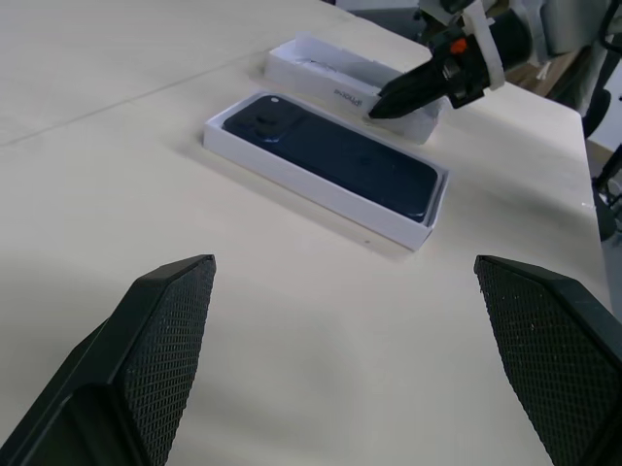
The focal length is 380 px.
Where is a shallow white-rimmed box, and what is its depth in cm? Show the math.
Position in the image: (325, 193)
Endpoints: (226, 109), (438, 214)
Apparent size = sqrt((438 - 226)^2 + (214 - 109)^2) = 237 px
Physical size ≈ 16.8 cm
Depth = focal length * physical size / apparent size = 380 * 16.8 / 237 = 26.9 cm
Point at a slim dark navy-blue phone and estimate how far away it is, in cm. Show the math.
Position in the image: (301, 141)
Endpoints: (242, 110), (431, 198)
Apparent size = sqrt((431 - 242)^2 + (198 - 110)^2) = 208 px
Physical size ≈ 15.3 cm
Depth = focal length * physical size / apparent size = 380 * 15.3 / 208 = 28.0 cm
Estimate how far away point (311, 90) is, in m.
0.380
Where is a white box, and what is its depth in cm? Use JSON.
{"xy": [309, 67], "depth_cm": 37.8}
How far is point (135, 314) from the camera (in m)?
0.065
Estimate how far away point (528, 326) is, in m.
0.078
